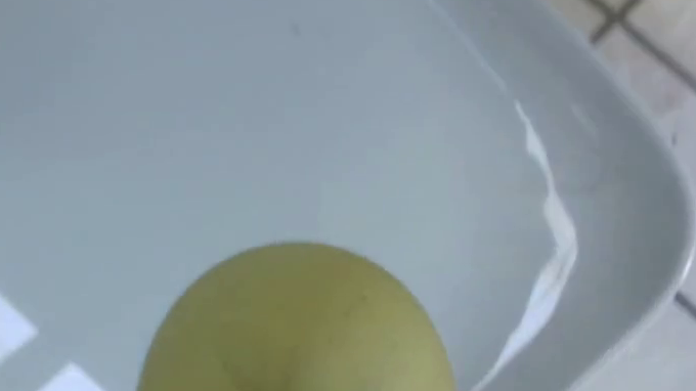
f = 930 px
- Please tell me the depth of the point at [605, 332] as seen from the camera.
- around 259mm
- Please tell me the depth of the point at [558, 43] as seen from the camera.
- around 243mm
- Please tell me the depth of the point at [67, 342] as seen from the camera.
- around 274mm
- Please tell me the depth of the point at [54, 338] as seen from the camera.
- around 275mm
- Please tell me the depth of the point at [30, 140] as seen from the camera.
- around 270mm
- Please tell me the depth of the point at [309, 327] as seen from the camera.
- around 118mm
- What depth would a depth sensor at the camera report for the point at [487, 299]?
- around 257mm
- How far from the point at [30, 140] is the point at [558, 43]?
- around 150mm
